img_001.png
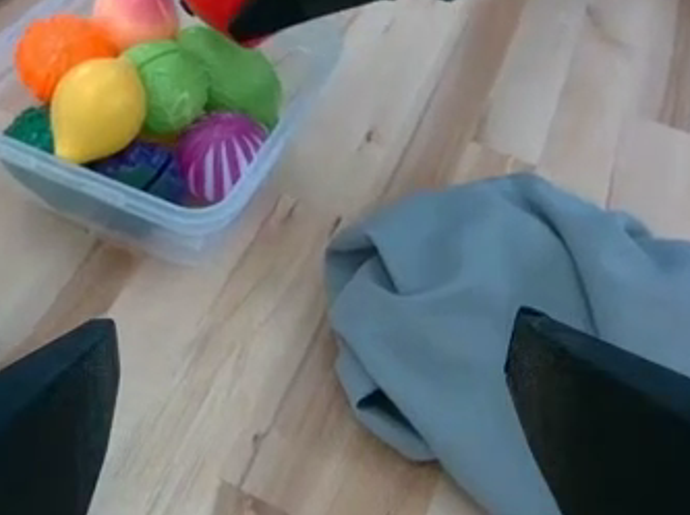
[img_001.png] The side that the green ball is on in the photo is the left.
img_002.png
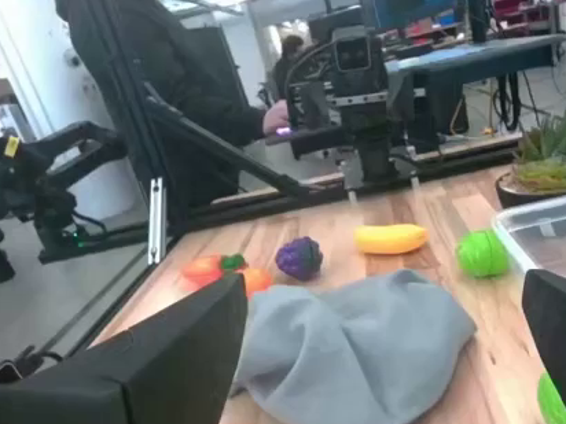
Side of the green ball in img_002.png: right.
